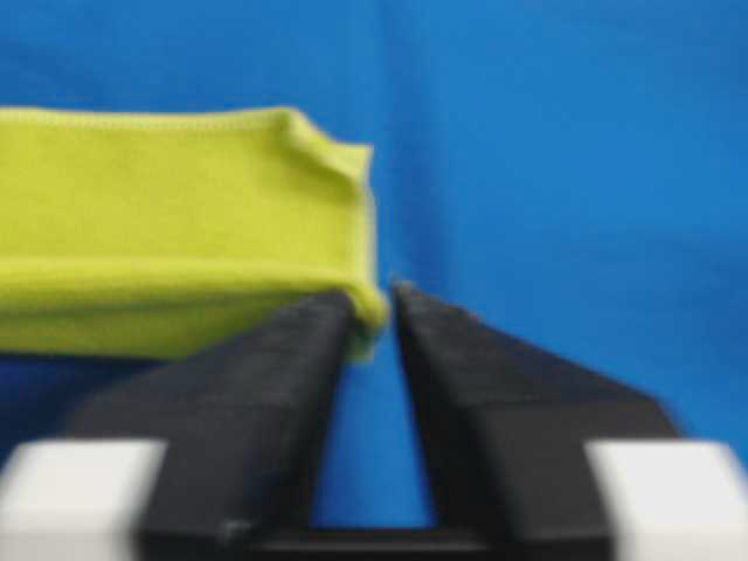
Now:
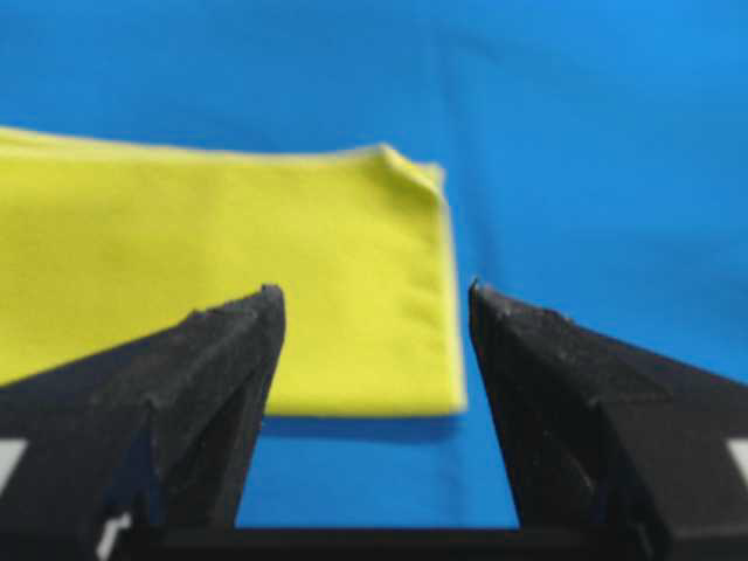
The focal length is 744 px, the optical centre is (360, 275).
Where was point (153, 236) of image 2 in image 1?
out of view
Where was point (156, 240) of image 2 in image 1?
out of view
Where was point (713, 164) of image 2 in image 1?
out of view
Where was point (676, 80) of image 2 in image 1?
out of view
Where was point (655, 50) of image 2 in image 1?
out of view
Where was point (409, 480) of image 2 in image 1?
out of view
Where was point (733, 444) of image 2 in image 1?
on the gripper
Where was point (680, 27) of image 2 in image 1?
out of view
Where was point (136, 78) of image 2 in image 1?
out of view
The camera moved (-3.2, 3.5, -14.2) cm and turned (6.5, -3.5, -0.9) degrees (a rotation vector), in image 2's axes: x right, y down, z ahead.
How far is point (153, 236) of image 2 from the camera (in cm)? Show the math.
Same point in image 1: out of view, so can't triangulate
Depth by eye: about 36.3 cm
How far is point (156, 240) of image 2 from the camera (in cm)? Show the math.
Same point in image 1: out of view, so can't triangulate
Depth by eye: about 36.2 cm
